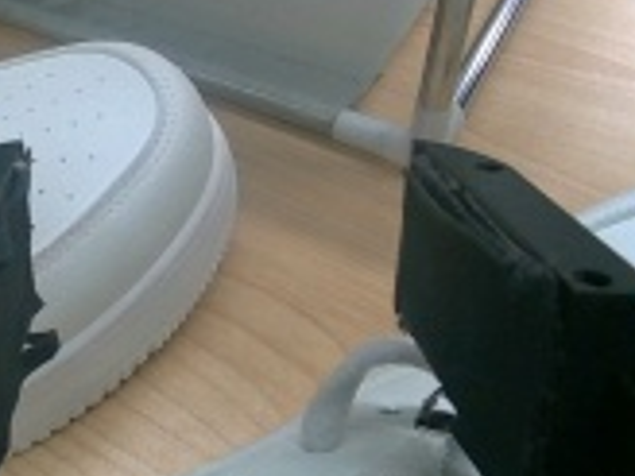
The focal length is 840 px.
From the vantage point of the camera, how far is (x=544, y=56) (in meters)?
0.33

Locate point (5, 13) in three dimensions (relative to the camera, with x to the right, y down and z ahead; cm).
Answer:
(-12.6, -9.1, 32.1)

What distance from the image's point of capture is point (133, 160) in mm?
204

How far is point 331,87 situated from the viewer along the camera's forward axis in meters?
0.30

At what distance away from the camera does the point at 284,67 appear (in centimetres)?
31.0

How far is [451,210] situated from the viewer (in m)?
0.09

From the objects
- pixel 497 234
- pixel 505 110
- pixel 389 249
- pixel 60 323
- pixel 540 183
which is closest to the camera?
pixel 497 234

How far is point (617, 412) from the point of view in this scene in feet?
0.27

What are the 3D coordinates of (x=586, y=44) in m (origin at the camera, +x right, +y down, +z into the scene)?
(0.097, -0.073, 0.331)

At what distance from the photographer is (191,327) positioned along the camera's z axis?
24.0 cm

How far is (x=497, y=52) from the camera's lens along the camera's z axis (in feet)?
1.05

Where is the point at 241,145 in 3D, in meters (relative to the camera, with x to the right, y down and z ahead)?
(-0.026, -0.032, 0.287)

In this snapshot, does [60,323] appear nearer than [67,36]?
Yes

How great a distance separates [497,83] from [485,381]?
240mm

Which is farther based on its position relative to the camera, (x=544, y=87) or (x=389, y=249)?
(x=544, y=87)

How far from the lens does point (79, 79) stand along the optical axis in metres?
0.22

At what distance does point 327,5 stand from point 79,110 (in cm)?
15.4

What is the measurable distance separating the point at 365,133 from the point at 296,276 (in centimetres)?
5.8

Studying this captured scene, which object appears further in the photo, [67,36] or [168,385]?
[67,36]

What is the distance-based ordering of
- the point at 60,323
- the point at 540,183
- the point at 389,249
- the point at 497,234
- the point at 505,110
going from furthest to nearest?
the point at 505,110 > the point at 540,183 > the point at 389,249 > the point at 60,323 > the point at 497,234

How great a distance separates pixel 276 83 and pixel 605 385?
0.24 metres

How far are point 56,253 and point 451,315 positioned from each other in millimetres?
119

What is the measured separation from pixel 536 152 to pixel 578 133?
0.060 ft
